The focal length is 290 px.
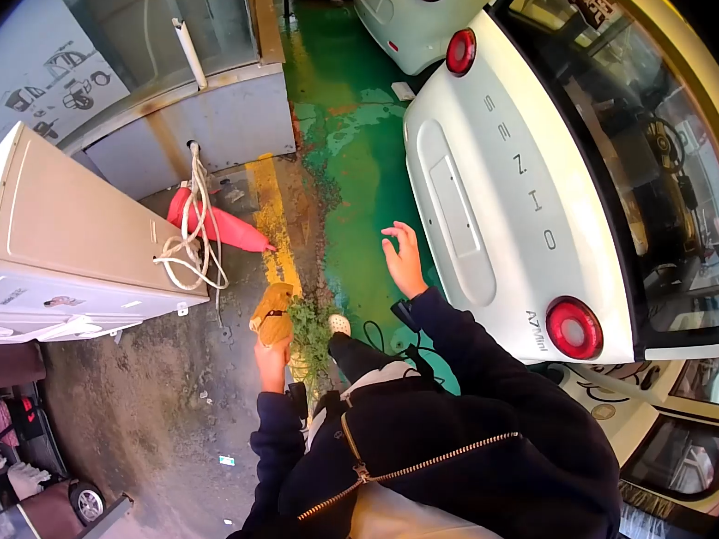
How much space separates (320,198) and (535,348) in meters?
1.23

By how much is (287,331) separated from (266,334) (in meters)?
0.04

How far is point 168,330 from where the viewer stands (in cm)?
127.8

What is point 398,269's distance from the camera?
0.51 m

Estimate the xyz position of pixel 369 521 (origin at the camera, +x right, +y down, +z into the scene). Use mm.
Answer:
(11, 195, 156)

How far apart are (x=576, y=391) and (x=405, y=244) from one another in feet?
3.28

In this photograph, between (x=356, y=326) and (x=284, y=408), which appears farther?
(x=356, y=326)

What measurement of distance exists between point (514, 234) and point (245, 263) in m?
1.23

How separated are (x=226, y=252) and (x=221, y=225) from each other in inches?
6.10

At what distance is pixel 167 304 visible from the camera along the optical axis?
4.095 feet

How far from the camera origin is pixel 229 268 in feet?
4.50

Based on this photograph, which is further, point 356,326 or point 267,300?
point 356,326

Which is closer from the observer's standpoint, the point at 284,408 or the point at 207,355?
the point at 284,408

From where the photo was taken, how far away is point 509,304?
782mm

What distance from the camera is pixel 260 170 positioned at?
1472 mm

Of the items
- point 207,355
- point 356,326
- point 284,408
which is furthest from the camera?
point 356,326

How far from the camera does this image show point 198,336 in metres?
1.30

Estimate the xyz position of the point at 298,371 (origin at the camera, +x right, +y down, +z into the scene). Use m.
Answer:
(-0.286, 0.483, 1.265)

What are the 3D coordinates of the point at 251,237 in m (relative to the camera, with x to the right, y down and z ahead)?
(-0.537, -0.165, 1.351)

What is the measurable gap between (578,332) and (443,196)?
62.8cm

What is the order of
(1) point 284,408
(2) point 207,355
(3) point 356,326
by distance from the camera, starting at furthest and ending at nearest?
(3) point 356,326, (2) point 207,355, (1) point 284,408

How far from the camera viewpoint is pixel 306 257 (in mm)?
1438

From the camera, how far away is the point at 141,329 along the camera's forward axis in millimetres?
1227
